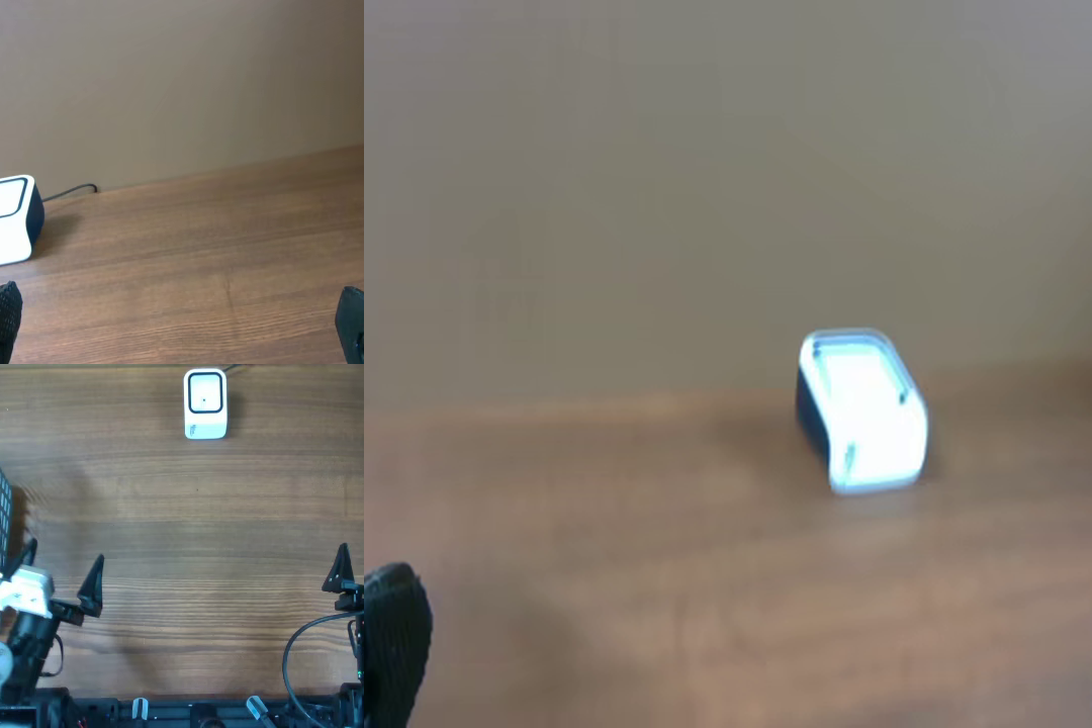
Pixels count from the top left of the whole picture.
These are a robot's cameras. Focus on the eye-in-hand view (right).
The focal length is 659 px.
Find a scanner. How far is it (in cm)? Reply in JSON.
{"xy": [862, 411], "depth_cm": 54.6}
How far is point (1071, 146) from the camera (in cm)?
67.9
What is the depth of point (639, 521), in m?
0.502
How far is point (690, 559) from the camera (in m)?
0.470
